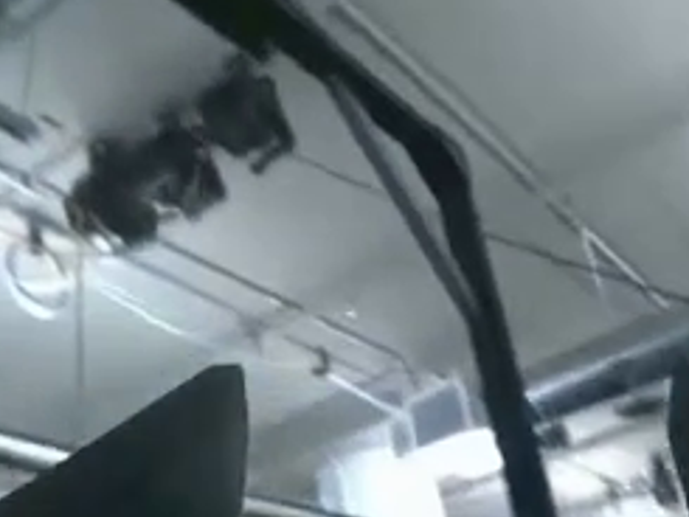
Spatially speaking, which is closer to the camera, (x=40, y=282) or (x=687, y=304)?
(x=40, y=282)

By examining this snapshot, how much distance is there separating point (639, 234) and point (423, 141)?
2.516m

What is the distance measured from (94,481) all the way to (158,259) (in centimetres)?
316.7

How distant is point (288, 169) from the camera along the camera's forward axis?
289.9 centimetres

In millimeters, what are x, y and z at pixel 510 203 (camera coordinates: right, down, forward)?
(566, -187, 3092)

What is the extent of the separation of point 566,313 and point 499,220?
786 millimetres

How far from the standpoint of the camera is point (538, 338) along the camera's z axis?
391.2 centimetres

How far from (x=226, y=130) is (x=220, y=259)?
697 millimetres

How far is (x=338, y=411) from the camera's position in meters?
4.246

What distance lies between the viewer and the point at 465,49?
8.235 feet

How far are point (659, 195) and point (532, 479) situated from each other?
8.101 feet

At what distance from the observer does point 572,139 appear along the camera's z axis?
9.359 feet

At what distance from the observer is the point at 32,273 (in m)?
3.062

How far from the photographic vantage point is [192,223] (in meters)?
3.063

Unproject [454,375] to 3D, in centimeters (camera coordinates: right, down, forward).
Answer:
(50.3, 52.8, 416.4)

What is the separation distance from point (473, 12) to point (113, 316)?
1739 millimetres

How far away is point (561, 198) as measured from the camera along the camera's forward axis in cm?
309.7

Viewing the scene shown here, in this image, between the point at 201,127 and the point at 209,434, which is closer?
the point at 209,434

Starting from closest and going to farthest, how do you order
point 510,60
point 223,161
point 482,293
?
1. point 482,293
2. point 510,60
3. point 223,161

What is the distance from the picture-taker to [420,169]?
40.38 inches

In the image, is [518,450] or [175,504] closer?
[175,504]

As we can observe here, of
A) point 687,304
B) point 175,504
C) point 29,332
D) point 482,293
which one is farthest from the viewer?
point 687,304

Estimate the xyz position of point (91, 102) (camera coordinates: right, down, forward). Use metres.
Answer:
(-0.692, -0.430, 2.528)
